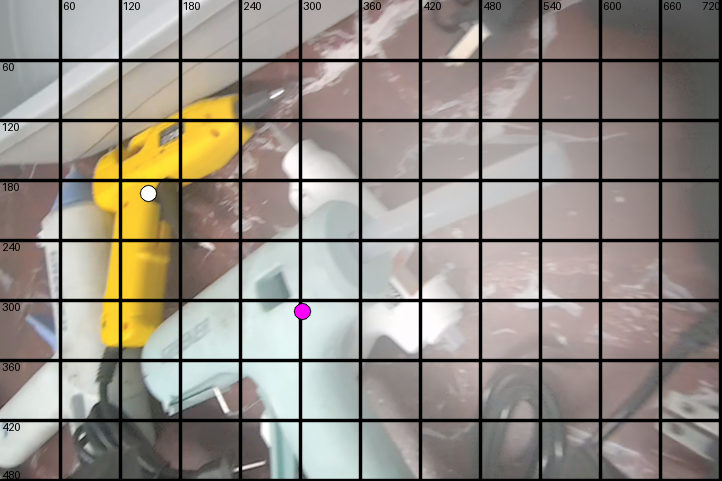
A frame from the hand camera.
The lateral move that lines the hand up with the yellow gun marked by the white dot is 11.4 cm to the left.
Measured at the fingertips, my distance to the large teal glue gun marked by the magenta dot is 8.5 cm.
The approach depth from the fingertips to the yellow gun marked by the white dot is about 18.2 cm.
